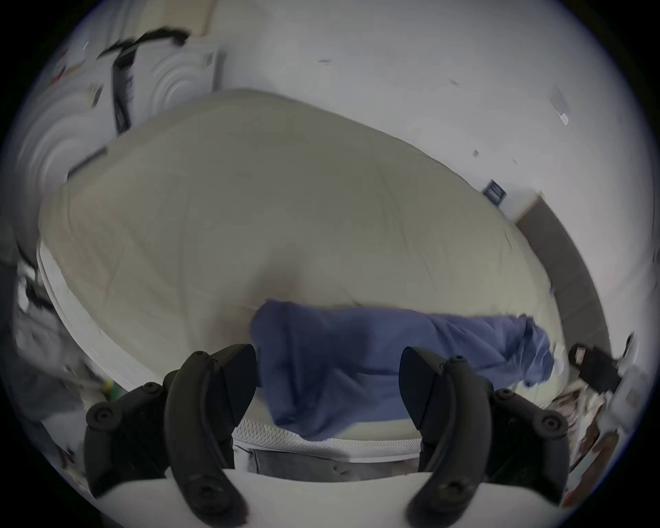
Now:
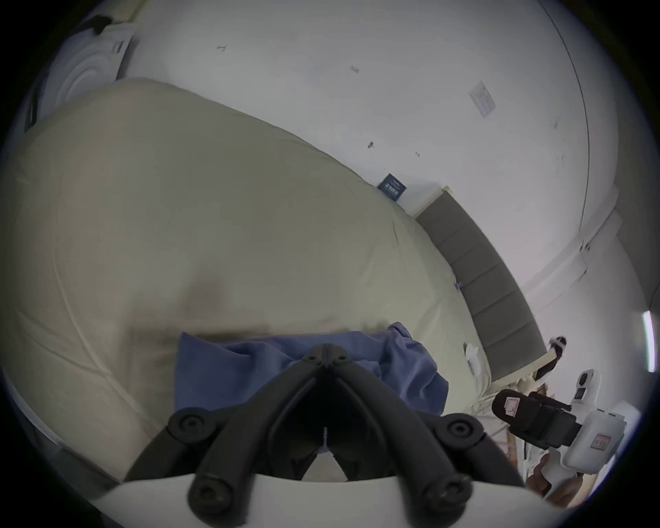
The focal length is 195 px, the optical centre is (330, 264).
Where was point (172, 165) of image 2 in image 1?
[369, 180]
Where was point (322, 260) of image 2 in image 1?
[482, 265]
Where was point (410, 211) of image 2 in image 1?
[511, 216]
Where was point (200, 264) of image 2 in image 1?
[434, 266]
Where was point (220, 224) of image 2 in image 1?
[430, 236]
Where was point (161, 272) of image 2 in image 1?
[416, 271]
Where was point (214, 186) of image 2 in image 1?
[408, 203]
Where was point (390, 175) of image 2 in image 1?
[492, 181]
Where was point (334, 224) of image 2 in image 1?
[478, 235]
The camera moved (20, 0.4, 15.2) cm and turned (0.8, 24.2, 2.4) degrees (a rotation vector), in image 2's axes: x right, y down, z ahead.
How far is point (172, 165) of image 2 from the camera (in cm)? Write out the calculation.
Same point in image 1: (369, 180)
Lens distortion: too large to triangulate
Depth by eye ≈ 25.4 cm
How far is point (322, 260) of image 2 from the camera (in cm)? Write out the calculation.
Same point in image 1: (482, 265)
Lens distortion: too large to triangulate
Depth by eye ≈ 36.4 cm
